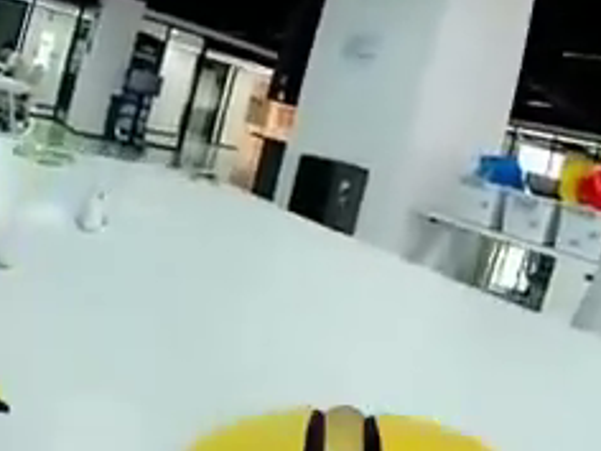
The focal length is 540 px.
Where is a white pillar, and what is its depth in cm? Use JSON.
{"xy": [429, 8], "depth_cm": 311.0}
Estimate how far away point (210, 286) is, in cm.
75.7
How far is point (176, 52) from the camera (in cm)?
579.1
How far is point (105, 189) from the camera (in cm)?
121.8
